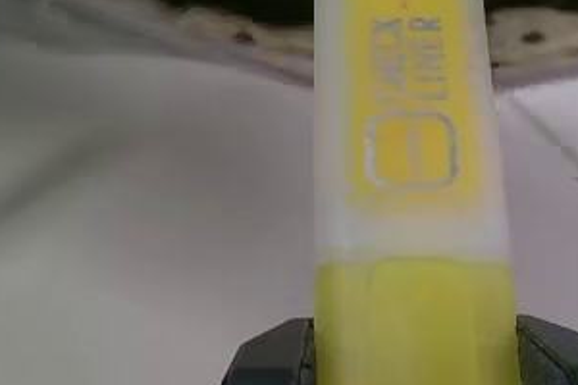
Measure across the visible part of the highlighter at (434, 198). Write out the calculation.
Real size ≈ 2.4 cm
Endpoints: (314, 201), (503, 197)
Size in the image = √((503 − 314)² + (201 − 197)²) = 189 px
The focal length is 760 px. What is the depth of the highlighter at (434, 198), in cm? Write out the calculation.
Depth = focal length × real size / size in the image = 760 × 2.4 / 189 = 9.7 cm
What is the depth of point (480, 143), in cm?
10.0
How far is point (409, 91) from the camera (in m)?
0.10
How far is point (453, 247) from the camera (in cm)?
9.4
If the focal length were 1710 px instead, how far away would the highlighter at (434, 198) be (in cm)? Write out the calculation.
Depth = focal length × real size / size in the image = 1710 × 2.4 / 189 = 21.7 cm
